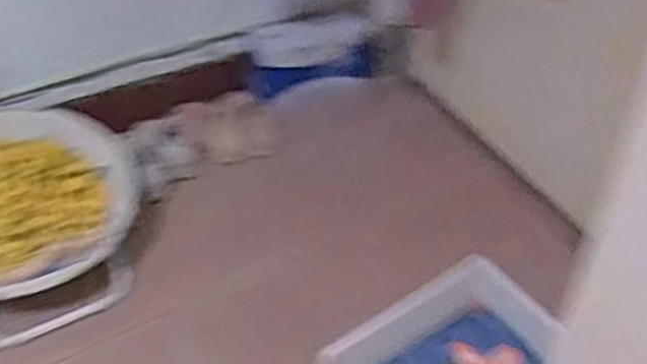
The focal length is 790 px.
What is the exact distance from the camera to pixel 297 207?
75.36 inches

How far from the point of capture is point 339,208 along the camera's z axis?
1.93 meters

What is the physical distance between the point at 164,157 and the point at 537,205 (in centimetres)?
88.7

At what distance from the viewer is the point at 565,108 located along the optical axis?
1748 millimetres

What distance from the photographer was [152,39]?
6.155 ft

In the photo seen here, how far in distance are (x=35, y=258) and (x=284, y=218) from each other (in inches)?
22.19

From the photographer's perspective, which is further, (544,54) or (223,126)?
(223,126)

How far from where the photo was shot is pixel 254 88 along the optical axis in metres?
2.03

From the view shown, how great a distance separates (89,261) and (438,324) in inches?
27.66

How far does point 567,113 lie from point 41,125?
3.811ft

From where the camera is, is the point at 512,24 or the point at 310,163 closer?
the point at 512,24

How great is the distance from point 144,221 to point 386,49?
29.38 inches

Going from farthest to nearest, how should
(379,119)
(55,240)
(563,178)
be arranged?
(379,119), (563,178), (55,240)

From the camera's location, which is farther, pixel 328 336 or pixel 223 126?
pixel 223 126

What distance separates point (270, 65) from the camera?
202.5 centimetres

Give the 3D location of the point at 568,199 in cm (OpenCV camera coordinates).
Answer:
(56.6, 4.1, 181.4)

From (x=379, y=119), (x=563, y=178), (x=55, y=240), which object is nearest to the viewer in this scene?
(x=55, y=240)

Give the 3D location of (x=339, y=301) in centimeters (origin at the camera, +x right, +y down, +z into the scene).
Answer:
(3.8, 25.8, 176.0)

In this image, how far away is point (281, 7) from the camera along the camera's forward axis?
1.98m

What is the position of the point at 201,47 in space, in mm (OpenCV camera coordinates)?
(-298, -332, 1947)

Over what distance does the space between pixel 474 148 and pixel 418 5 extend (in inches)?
15.12

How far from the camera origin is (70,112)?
179.8 cm

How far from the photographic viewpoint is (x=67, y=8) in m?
1.73
